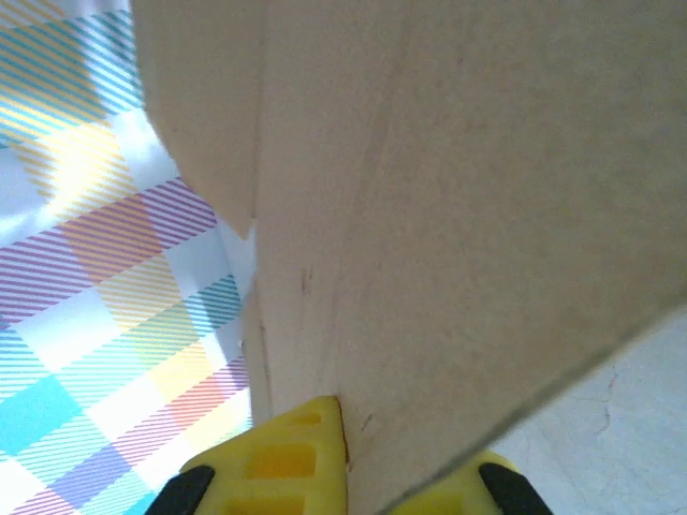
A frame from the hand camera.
Q1. Between the spot at (680, 350) and the spot at (187, 395), what's the distance in centimeters? Tell me briefly.
A1. Around 66.5 cm, point to point.

Q2. Please tell me the depth of the spot at (680, 350) as seen from the camera. Use centimeters. Tell me briefly.
A2. 18.5 cm, roughly.

Q3. what is distance of the spot at (28, 273) to the camera
Use centimeters. Tell me briefly.
A3. 43.8 cm from the camera.

Q4. Compute the depth of the spot at (189, 258) in camera coordinates. Use centimeters. Tell me briefly.
A4. Around 56.7 cm.

Q5. Where along the depth axis is the spot at (155, 453), counting from the camera in centimeters? Tell me briefly.
A5. Maybe 69.6 cm.

Q6. How far away does the spot at (20, 401) sit from the point where this was shot in centimeters? Answer in a sentence.
A6. The camera is 49.6 cm from the spot at (20, 401).

Q7. Find the distance between the spot at (155, 453) and the spot at (28, 273). Use centimeters. Answer in a sentence.
A7. I get 40.3 cm.

Q8. From where this photo was taken, how far away is the spot at (187, 395) in centimeters? Tell me briefly.
A8. 68.5 cm.

